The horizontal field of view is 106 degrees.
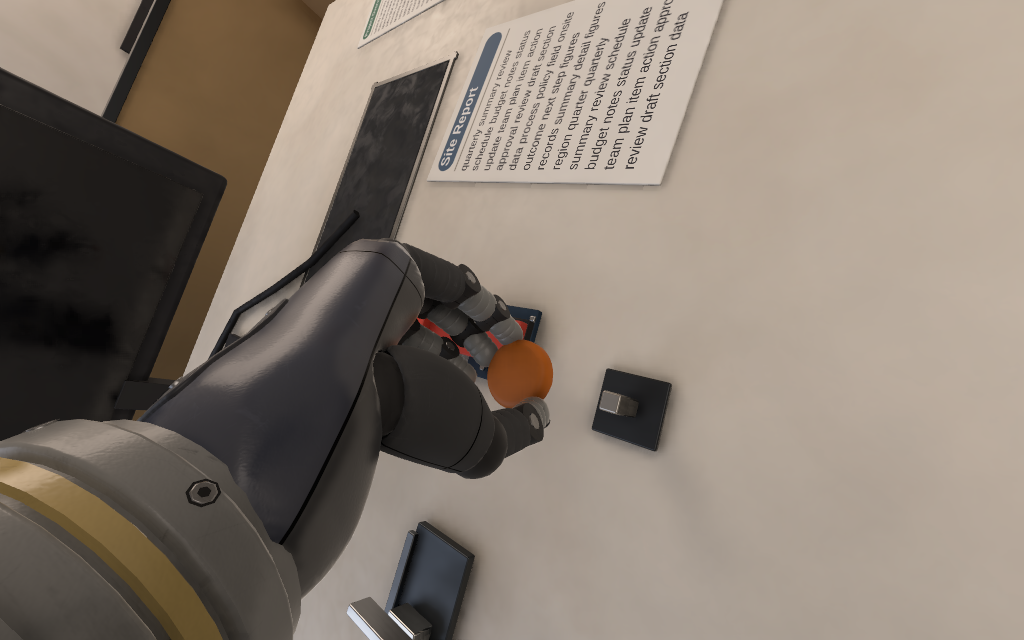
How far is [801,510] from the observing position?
0.27m

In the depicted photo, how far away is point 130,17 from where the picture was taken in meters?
1.58

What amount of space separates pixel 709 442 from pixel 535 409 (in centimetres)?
21.5

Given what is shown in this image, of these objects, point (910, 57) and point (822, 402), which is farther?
point (910, 57)

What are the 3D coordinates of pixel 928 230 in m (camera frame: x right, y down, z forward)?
(0.294, -0.063, 0.271)

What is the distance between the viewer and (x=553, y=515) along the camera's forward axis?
36.6cm

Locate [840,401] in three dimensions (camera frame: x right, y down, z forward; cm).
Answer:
(23.3, 5.8, 27.3)

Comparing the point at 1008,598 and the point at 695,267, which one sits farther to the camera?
the point at 695,267

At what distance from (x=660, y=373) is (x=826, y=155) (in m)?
0.23

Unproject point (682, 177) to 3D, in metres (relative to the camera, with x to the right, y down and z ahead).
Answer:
(0.170, -0.142, 0.384)

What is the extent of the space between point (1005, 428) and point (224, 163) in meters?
1.98

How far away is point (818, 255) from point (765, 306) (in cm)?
5.4

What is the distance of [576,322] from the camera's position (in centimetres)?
40.6

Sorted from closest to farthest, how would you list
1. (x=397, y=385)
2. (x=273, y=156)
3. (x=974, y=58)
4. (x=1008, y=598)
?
(x=397, y=385) < (x=1008, y=598) < (x=974, y=58) < (x=273, y=156)

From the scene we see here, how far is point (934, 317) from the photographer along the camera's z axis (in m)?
0.26

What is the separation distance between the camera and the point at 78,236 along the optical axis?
601 mm

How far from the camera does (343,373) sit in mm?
82

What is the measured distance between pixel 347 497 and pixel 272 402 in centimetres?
2.4

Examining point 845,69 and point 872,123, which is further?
point 845,69

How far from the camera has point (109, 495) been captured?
0.05m

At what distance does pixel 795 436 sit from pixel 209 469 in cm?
34.3

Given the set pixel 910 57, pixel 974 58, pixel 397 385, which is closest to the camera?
pixel 397 385

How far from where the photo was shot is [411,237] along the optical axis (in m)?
0.61
